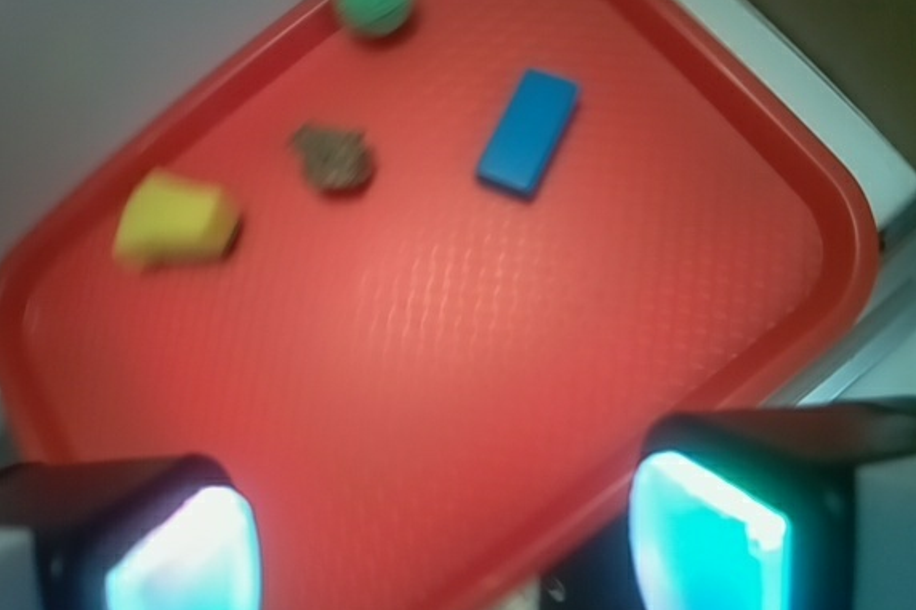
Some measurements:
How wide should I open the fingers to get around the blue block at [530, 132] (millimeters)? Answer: Around 31 millimeters, I'd say.
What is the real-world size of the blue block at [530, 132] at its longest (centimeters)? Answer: Around 6.4 centimeters long.
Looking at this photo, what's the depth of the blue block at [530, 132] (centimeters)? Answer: That's 25.6 centimeters.
